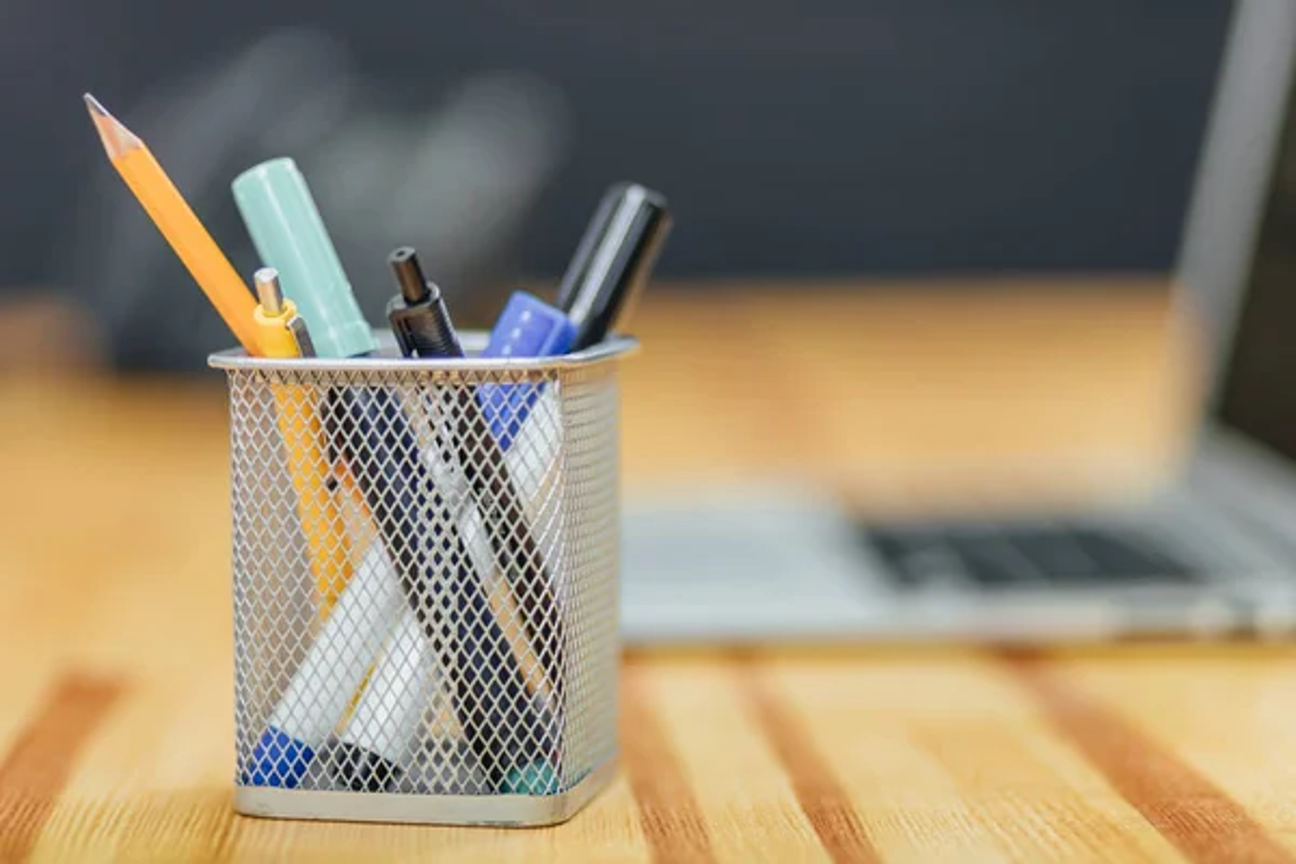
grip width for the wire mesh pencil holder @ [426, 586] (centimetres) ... 8
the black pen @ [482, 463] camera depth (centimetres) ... 59
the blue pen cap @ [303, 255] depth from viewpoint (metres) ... 0.60
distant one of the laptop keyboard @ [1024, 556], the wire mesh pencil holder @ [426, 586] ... laptop keyboard
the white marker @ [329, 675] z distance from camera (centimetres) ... 60
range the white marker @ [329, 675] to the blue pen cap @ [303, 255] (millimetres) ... 92
